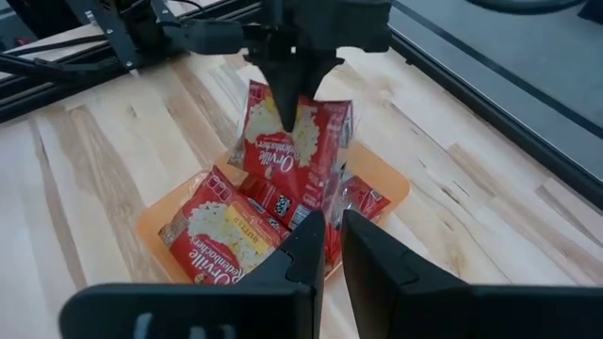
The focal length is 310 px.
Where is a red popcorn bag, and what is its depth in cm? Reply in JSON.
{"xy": [220, 236], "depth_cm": 32.0}
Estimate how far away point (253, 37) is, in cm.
22.5
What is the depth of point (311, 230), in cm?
8.7
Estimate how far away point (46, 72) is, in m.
0.47
